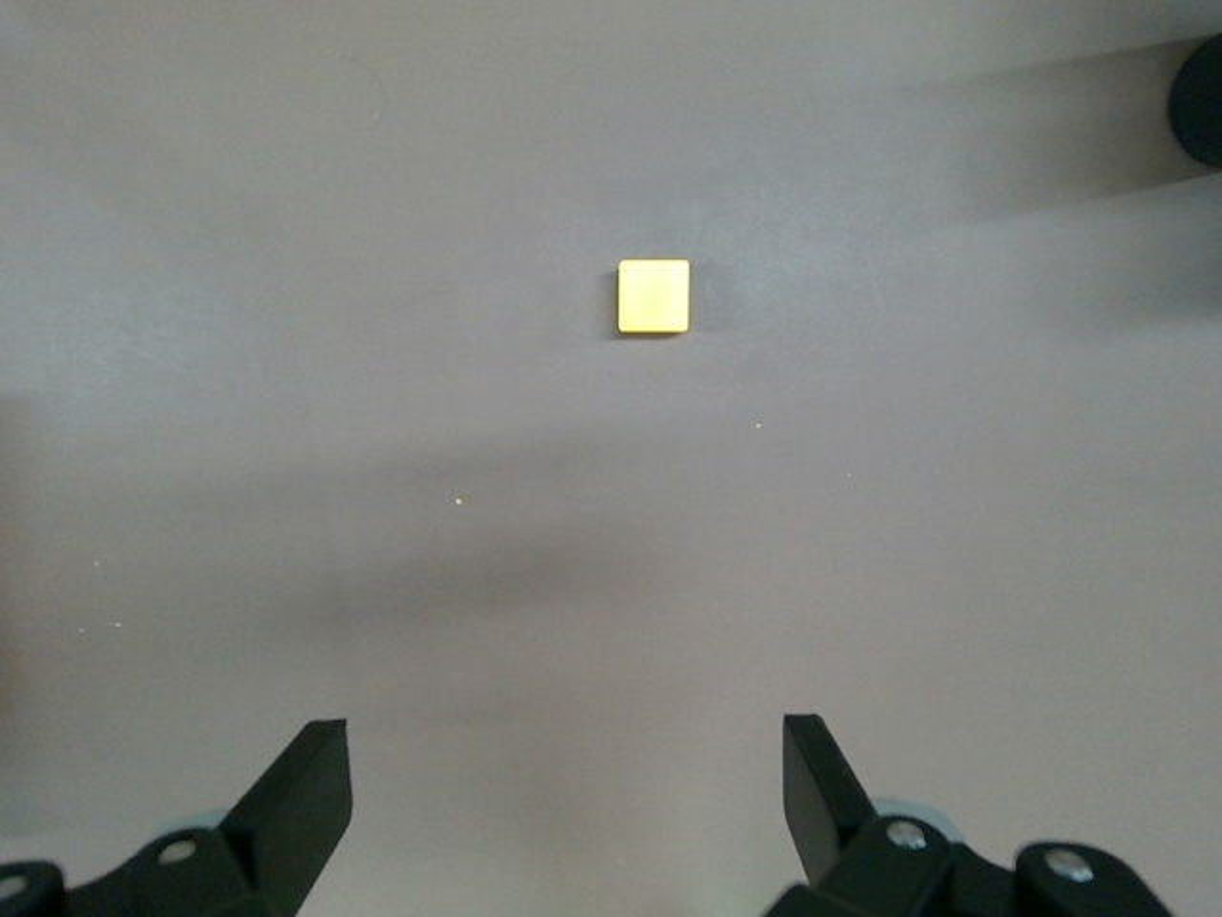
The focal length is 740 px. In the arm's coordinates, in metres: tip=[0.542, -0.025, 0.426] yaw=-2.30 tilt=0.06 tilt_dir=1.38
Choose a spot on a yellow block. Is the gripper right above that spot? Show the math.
Yellow block: at (655, 285)
Where the gripper would land: (623, 457)
Gap right in the picture ≈ 0.026 m
Gap up in the picture ≈ 0.130 m
Picture right, in the arm's axes = (cos(yaw), sin(yaw)) = (cos(-2.30), sin(-2.30)) = (-0.666, -0.746)
Picture up, in the arm's axes = (-sin(yaw), cos(yaw)) = (0.746, -0.666)
Move = gap right × picture right + gap up × picture up = 0.026 × (-0.666, -0.746) + 0.130 × (0.746, -0.666) = (0.080, -0.106) m
New position = tip + move = (0.542, -0.025) + (0.080, -0.106) = (0.622, -0.131) m
Distance to move = √(0.080² + (-0.106)²) = 0.133 m
Lined up (within 0.02 m)? 0.133 ≥ 0.02, so no
